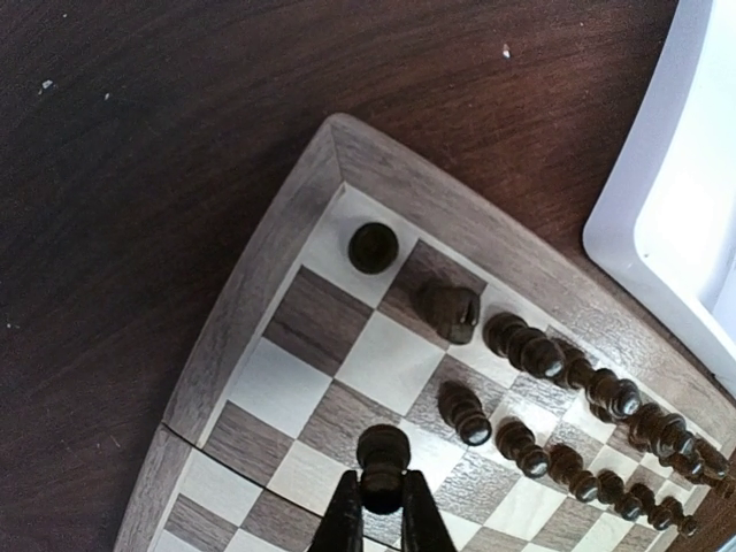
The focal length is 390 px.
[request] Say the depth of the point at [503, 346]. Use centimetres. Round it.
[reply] Close to 13 cm.
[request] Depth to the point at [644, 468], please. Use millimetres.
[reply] It's about 150 mm away.
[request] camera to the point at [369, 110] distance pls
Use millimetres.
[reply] It's roughly 156 mm from the lens.
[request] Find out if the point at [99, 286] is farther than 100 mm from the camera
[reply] Yes.
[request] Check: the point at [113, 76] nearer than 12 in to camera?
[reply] Yes.
